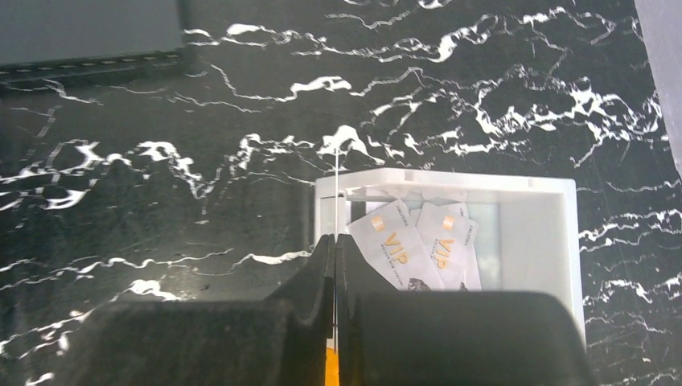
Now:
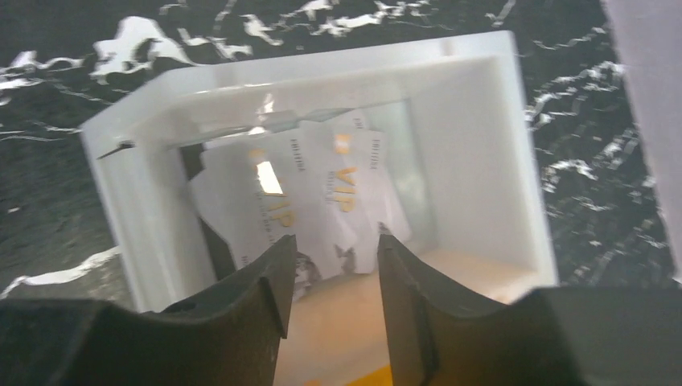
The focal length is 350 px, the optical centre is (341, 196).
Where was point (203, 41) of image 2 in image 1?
[379, 145]
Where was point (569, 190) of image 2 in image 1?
[624, 305]
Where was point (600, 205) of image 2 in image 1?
[655, 327]
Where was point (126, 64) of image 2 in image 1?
[335, 150]
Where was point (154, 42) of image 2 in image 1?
[352, 140]
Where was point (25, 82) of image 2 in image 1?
[285, 150]
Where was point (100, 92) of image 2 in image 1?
[318, 162]
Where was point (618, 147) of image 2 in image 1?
[677, 281]
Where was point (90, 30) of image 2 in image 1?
[323, 129]
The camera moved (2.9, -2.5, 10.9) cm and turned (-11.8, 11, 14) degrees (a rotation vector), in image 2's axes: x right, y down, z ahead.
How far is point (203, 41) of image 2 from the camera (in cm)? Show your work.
Match in image 1: (379, 145)
Lens distortion: small
With the camera's turn undone = (379, 145) rotated by (11.8, -11, -14) degrees = (289, 69)
Shift in x = 289 - 203 = 86 px
Pixels from centre = 289 - 341 = -52 px
Depth = (focal length * move right - pixels from centre * move ahead) / shift = (350 * 2.9 - (-52) * 10.9) / 86 = (1015 - (-566.8)) / 86 = 1581.8 / 86 = 18.4 cm
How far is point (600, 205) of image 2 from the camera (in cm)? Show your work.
Match in image 1: (655, 327)
Lens distortion: small
With the camera's turn undone = (655, 327) rotated by (11.8, -11, -14) degrees = (554, 180)
Shift in x = 554 - 600 = -46 px
Pixels from centre = 554 - 341 = 213 px
Depth = (focal length * move right - pixels from centre * move ahead) / shift = (350 * 2.9 - 213 * 10.9) / (-46) = (1015 - 2321.7) / (-46) = -1306.7 / (-46) = 28.4 cm
